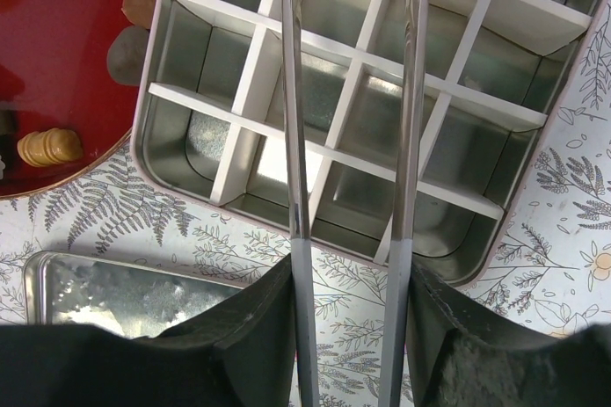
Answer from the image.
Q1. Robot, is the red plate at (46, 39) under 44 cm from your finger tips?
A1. yes

